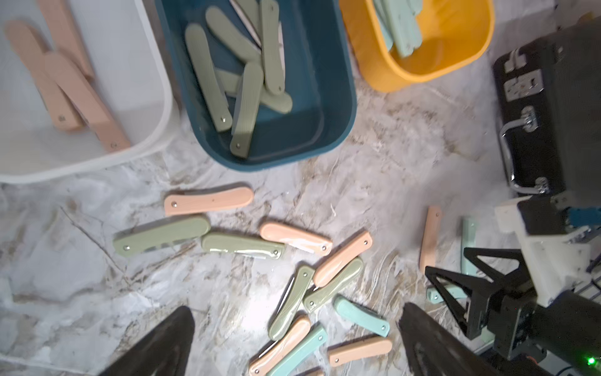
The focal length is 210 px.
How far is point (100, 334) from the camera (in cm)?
23.5
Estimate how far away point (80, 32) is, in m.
0.210
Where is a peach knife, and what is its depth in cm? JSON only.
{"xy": [236, 197], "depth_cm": 25.0}
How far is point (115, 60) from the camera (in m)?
0.218
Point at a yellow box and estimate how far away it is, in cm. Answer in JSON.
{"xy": [455, 24], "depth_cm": 27.9}
